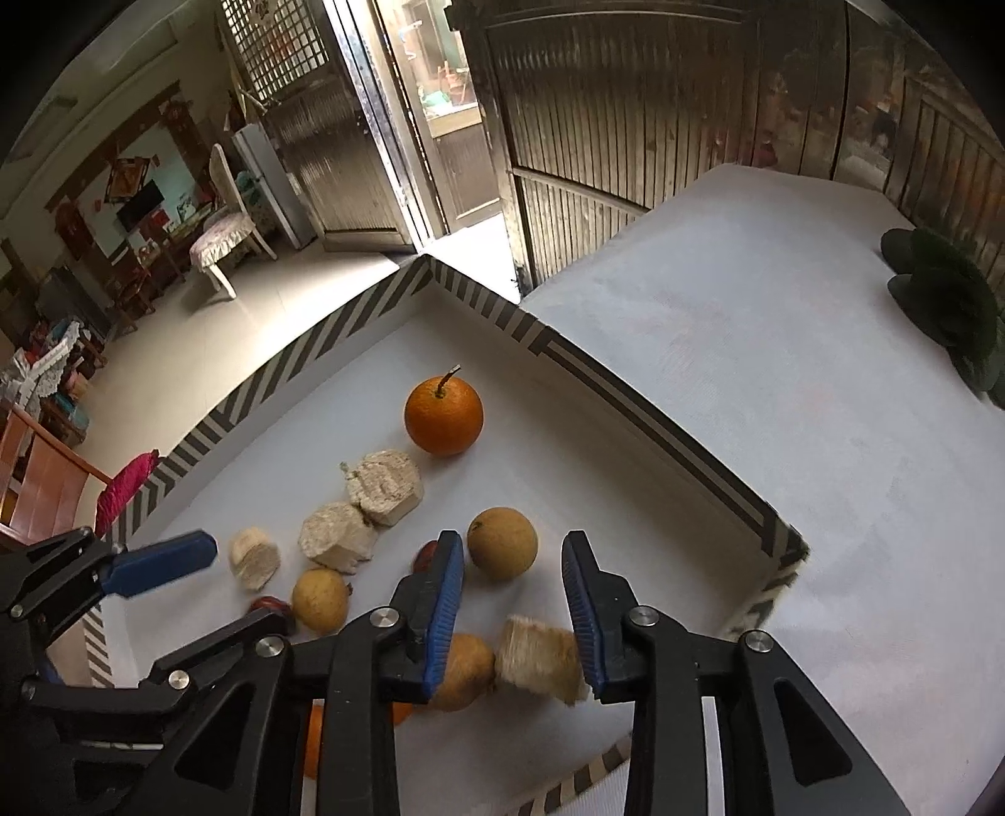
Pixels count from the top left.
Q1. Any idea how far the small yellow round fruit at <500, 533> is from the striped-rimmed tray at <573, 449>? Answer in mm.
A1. ~52 mm

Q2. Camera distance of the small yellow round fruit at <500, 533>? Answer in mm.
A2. ~119 mm

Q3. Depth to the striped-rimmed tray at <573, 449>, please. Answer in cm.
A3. ~15.3 cm

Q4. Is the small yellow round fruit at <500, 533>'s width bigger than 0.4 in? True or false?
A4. true

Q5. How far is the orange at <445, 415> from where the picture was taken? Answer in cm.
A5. ~14.4 cm

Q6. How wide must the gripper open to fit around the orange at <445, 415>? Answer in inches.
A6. ~1.2 in

